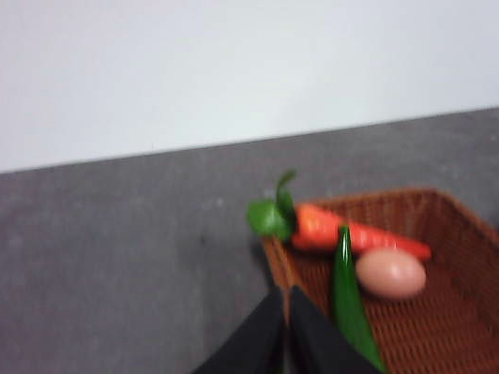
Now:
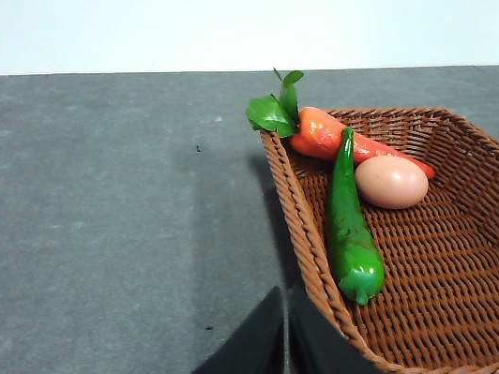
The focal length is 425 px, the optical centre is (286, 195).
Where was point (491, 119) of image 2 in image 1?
[482, 176]
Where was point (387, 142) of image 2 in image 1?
[383, 227]
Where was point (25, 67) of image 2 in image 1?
[31, 161]
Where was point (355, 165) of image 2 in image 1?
[353, 260]
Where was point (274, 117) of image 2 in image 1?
[272, 219]
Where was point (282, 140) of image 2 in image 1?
[282, 243]
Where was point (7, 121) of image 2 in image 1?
[19, 226]
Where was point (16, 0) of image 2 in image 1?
[19, 102]
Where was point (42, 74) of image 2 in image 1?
[48, 166]
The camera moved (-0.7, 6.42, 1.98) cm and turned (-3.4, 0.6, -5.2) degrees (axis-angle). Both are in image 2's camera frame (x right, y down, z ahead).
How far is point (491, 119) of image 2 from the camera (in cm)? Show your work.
Match in image 1: (482, 176)
Lens distortion: small
With the camera's turn undone = (482, 176) rotated by (3.4, -0.6, 5.2) degrees = (479, 168)
Parallax in y = 168 − 119 = 49 px
Pixels from centre = 168 − 195 = -27 px
Depth = (focal length × move down − pixels from centre × move ahead) / parallax = (425 × 6.42 − (-27) × 1.98) / 49 = (2728.5 − (-53.46)) / 49 = 2781.96 / 49 = 56.8 cm
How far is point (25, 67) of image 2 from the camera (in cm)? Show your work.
Match in image 1: (31, 161)
Lens distortion: small
With the camera's turn undone = (31, 161) rotated by (3.4, -0.6, 5.2) degrees = (28, 112)
Parallax in y = 112 − 67 = 45 px
Pixels from centre = 112 − 195 = -83 px
Depth = (focal length × move down − pixels from centre × move ahead) / parallax = (425 × 6.42 − (-83) × 1.98) / 45 = (2728.5 − (-164.34)) / 45 = 2892.84 / 45 = 64.3 cm
